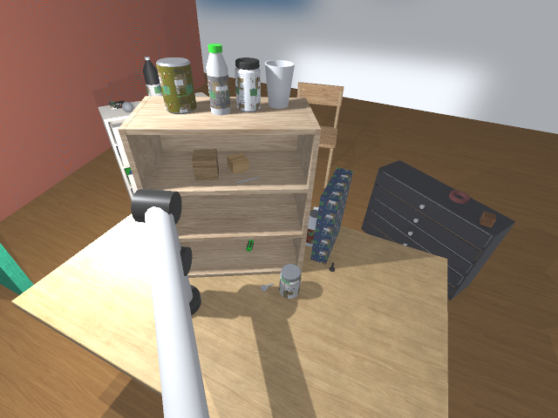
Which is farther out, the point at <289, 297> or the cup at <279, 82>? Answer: point at <289, 297>
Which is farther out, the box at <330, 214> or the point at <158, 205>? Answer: box at <330, 214>
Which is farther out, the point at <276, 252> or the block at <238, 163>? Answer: point at <276, 252>
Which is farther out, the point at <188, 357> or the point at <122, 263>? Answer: point at <122, 263>
